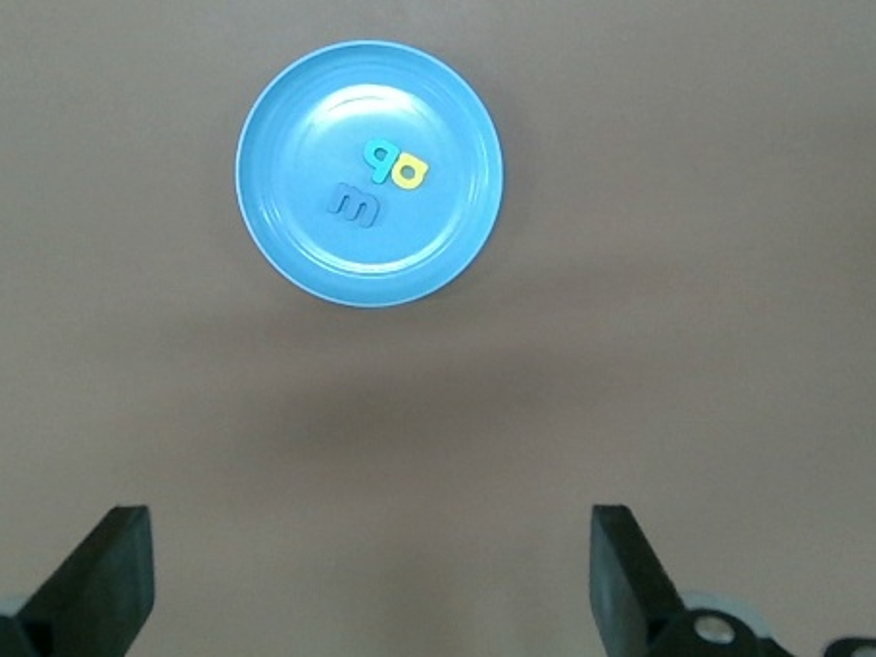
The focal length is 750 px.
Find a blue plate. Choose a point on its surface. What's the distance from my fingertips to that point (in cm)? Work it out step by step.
Where the fingertips would meet: pixel (374, 522), depth ≈ 16.4 cm
Blue plate: pixel (369, 175), depth ≈ 57.0 cm
Forward = object depth - fingertip depth = 57.0 - 16.4 = 40.6 cm
Right of the fingertips ≈ -2.9 cm
Down from the fingertips ≈ -11.2 cm
Straight-line distance = √(forward² + right² + down²) = √(40.6² + (-2.9)² + (-11.2)²) = 42.2 cm
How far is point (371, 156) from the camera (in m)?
0.565
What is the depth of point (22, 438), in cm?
59.8
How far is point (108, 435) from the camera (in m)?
0.600
